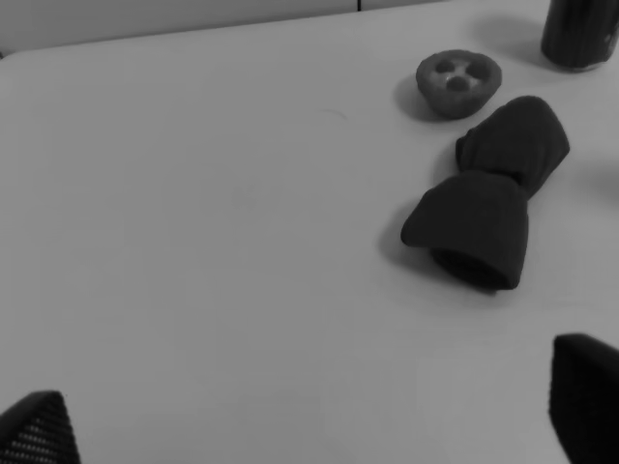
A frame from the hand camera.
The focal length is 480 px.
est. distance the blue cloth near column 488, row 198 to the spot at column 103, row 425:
12 inches
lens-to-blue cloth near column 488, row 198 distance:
13 inches
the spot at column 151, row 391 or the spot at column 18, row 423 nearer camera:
the spot at column 18, row 423
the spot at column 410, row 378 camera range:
13 inches
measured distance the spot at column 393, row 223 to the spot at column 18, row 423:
13 inches
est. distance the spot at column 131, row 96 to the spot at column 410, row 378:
16 inches
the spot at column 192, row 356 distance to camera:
13 inches
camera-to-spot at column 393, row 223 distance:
16 inches
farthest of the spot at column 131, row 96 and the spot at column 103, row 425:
the spot at column 131, row 96
